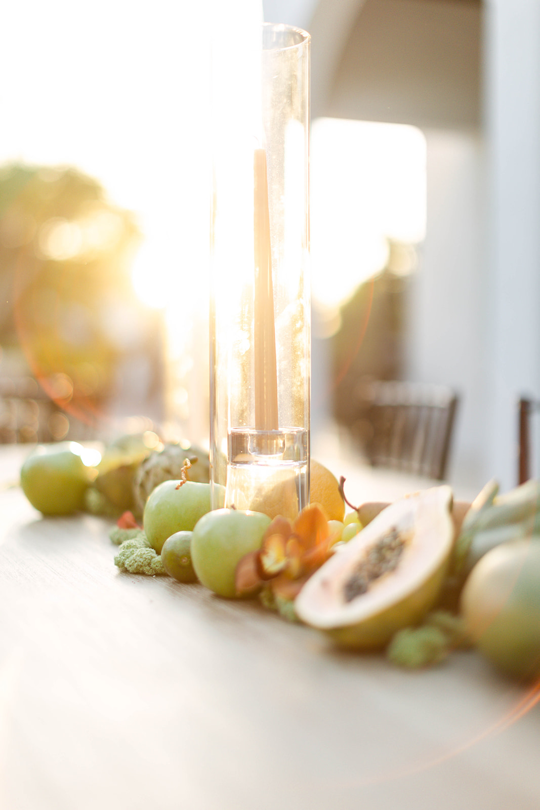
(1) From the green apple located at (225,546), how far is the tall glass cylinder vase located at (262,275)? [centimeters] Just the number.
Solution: 23.6
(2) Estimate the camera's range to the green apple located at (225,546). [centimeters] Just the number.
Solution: 78.7
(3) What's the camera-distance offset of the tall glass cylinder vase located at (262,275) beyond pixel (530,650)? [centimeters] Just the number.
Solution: 20.3
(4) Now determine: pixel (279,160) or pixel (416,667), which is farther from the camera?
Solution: pixel (279,160)
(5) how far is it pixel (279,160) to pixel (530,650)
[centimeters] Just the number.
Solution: 47.3
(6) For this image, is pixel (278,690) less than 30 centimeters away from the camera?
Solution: no
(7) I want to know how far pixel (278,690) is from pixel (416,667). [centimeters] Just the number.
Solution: 9.8
